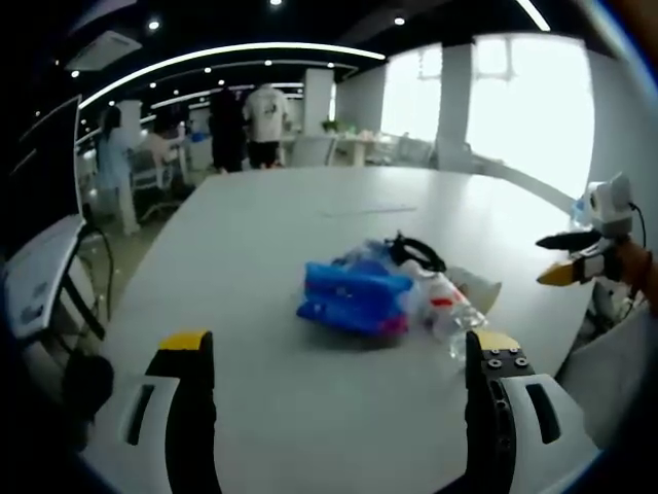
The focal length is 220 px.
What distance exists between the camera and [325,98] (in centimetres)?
483.2

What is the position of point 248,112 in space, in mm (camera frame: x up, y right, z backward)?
(1541, -1063, -2107)

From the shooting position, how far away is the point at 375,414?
6.28 inches

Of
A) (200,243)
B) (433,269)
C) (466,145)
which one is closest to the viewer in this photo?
(433,269)

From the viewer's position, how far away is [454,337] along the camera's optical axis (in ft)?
0.778

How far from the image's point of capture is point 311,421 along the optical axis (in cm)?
15.1

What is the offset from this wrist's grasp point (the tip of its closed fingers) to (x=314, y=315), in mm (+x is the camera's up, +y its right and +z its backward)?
(-26, -22, -96)

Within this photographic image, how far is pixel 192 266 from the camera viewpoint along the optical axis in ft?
1.098

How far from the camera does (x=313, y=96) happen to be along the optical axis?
4.718 m

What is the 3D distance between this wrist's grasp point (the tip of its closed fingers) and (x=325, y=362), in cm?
12.0

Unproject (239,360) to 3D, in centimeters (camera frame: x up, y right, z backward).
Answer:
(-13.2, -11.0, -20.0)

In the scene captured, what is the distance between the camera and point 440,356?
215mm

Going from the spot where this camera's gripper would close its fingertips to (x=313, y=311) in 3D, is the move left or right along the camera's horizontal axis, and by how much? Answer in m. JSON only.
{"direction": "left", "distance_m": 0.024}

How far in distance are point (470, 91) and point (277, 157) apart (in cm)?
277.0

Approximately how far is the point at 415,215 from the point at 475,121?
2.668 metres

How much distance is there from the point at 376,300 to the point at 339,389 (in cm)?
11.2

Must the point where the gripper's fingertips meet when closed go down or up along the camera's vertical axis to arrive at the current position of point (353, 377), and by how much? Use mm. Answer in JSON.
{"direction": "down", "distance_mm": 91}

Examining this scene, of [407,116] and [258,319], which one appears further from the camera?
[407,116]

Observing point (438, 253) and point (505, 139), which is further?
point (505, 139)

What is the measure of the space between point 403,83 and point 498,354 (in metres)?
4.563

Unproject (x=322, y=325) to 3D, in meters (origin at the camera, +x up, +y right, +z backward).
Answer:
(-0.103, -0.019, -0.258)

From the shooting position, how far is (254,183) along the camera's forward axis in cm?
79.4

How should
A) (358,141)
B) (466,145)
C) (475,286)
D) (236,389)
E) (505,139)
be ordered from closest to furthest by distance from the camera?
(236,389), (475,286), (466,145), (505,139), (358,141)

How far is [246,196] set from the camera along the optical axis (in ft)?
2.155

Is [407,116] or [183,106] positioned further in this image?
[407,116]

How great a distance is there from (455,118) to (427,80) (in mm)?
1014

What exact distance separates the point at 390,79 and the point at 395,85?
0.269m
